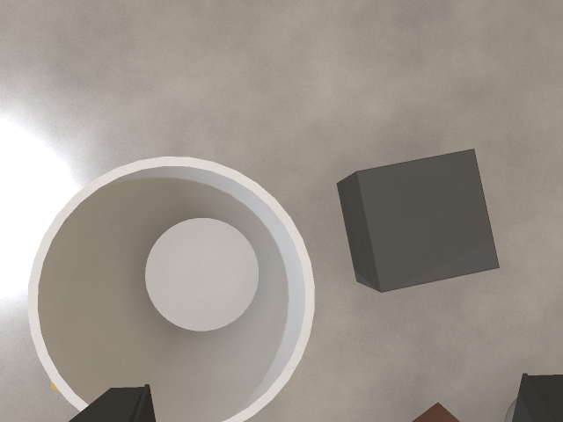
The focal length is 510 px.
**Measured only along the gripper's pointing direction, how far away from the fingertips is the cube seen at (417,221)? (in cm) Return JSON.**
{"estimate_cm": 11.2}

**Is the cube seen at (417,221) rightward of where the gripper currently is? Return JSON.**
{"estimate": true}

**Tell me whether the point at (532,99) is left or right of the end effector. Return JSON.**
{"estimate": "right"}

**Suppose you drive the end effector forward by 33 cm. Would you still come up short of the cup? Return JSON.**
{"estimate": false}

